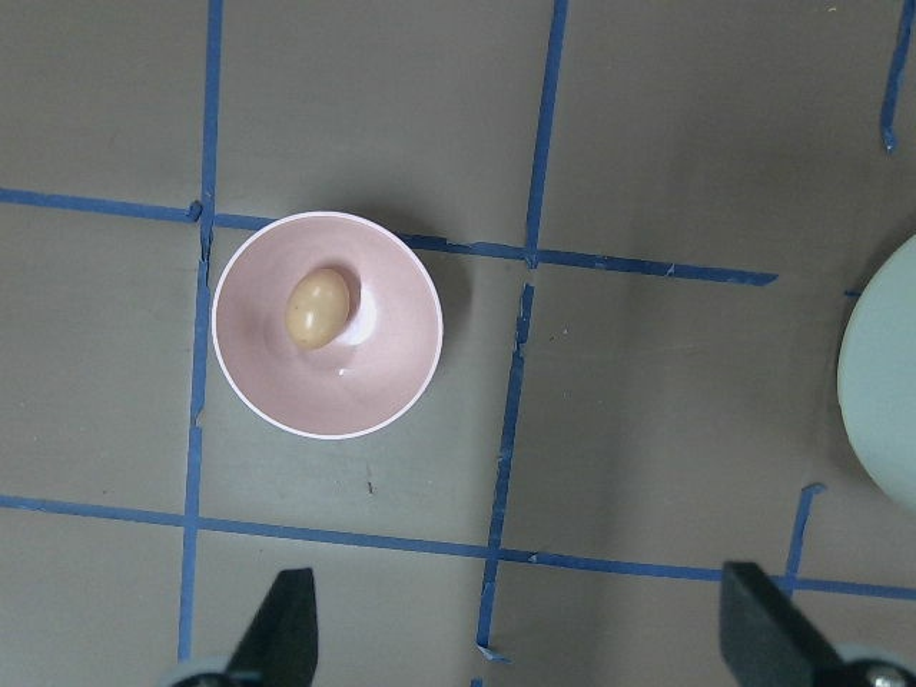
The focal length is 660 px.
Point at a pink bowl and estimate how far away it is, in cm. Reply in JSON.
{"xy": [345, 390], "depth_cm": 48.8}
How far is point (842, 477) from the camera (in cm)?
51.8
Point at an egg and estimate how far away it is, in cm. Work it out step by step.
Location: (319, 299)
Endpoints: (317, 269), (317, 347)
Apparent size = 347 − 269 = 78 px
Actual size ≈ 5.6 cm
Depth = focal length × actual size ÷ apparent size = 660 × 5.6 ÷ 78 = 47.4 cm
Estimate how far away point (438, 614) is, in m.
0.537
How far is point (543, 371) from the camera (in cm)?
50.6
